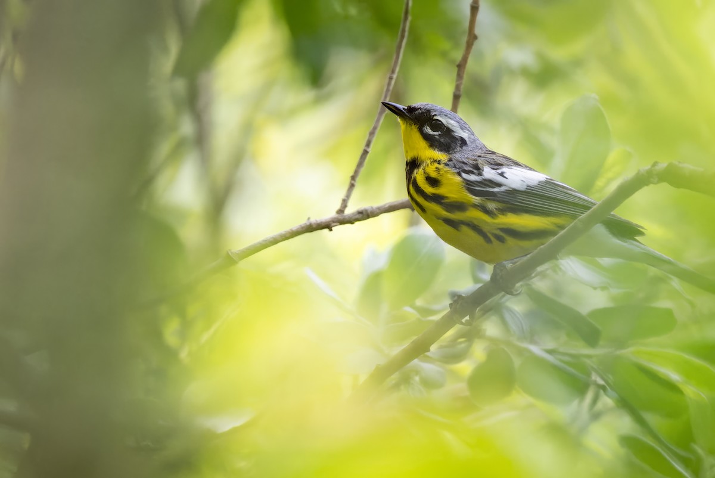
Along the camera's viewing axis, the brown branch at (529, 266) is 30.4 cm out.
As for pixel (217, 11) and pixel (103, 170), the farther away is pixel (217, 11).
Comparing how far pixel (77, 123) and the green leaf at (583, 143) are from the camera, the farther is the green leaf at (583, 143).
